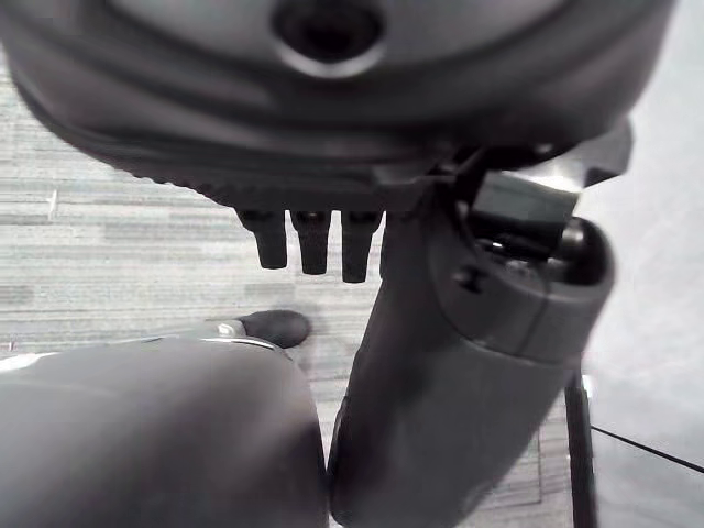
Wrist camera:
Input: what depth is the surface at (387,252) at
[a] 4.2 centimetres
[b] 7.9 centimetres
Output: b
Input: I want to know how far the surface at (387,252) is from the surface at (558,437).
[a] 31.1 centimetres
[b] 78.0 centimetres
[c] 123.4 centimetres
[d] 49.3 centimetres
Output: b
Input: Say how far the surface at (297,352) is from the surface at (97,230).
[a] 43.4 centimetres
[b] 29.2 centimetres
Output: a
